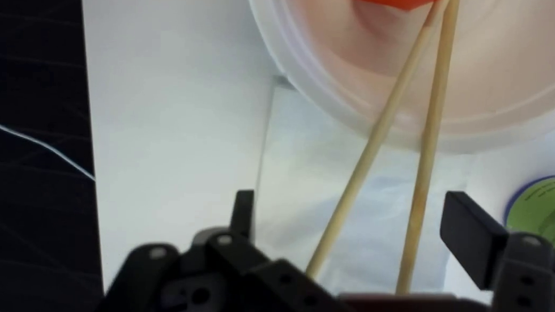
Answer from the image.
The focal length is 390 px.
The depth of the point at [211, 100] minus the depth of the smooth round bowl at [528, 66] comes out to 4 centimetres.
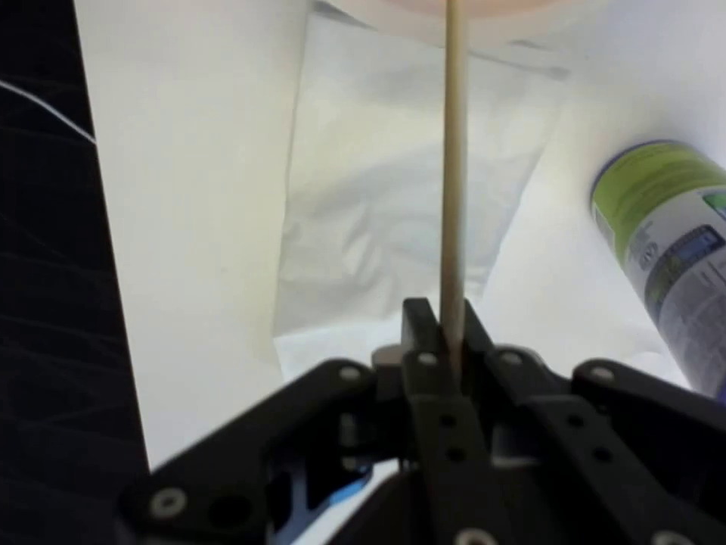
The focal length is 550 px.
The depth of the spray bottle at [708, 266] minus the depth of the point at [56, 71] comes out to -85 centimetres.
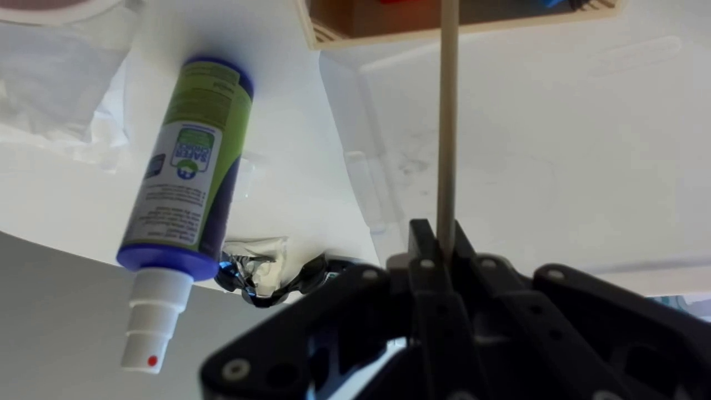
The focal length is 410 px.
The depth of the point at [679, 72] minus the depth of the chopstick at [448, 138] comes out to 7 centimetres.
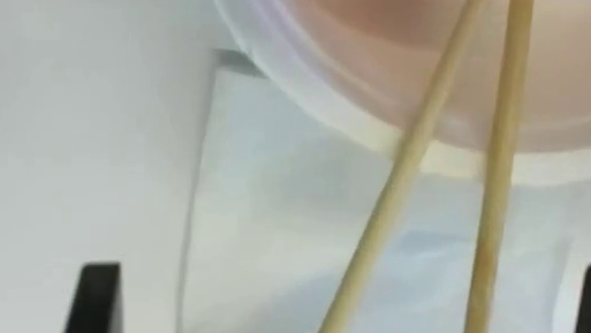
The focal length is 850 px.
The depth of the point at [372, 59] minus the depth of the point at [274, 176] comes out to -4 centimetres.
